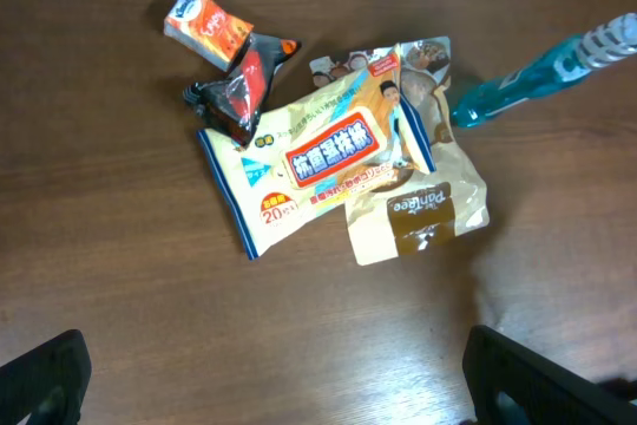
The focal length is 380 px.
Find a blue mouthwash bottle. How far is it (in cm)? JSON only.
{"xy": [589, 52], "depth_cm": 31.0}
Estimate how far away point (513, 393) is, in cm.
7.7
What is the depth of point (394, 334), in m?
0.415
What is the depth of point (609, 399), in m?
0.061
